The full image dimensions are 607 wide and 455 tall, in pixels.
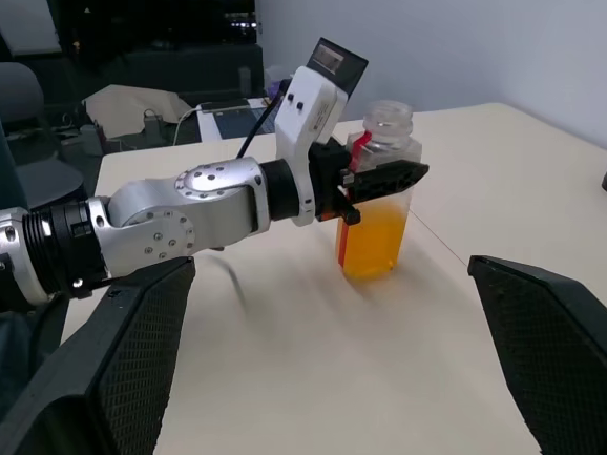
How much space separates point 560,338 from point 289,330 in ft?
1.014

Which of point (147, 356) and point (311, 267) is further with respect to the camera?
point (311, 267)

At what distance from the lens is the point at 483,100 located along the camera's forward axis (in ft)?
2.911

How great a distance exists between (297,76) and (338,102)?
0.125 feet

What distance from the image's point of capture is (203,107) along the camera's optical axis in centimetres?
107.1

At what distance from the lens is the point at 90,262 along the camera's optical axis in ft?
0.873

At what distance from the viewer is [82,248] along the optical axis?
262 millimetres

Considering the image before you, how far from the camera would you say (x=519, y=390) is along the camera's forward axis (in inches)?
3.28

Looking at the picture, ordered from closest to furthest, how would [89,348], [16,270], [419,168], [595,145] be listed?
[89,348] → [16,270] → [419,168] → [595,145]

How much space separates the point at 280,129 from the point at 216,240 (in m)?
0.095

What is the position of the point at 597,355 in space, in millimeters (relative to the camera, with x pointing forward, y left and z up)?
(63, -45, -19)

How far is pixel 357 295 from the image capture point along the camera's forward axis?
404 millimetres

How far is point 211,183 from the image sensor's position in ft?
0.965

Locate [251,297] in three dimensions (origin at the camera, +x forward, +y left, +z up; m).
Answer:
(0.395, 0.050, -0.068)

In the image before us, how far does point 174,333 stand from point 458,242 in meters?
0.398

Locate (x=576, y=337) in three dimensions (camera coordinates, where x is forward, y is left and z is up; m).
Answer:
(0.067, -0.044, -0.018)

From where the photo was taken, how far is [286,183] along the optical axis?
315mm

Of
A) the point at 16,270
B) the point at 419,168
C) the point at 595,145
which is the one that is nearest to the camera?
the point at 16,270

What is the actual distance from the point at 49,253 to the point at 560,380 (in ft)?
0.911

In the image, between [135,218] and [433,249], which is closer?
[135,218]

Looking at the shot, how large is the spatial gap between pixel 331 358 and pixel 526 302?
280 millimetres

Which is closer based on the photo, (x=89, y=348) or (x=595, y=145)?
(x=89, y=348)

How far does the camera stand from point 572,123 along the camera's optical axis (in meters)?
0.727
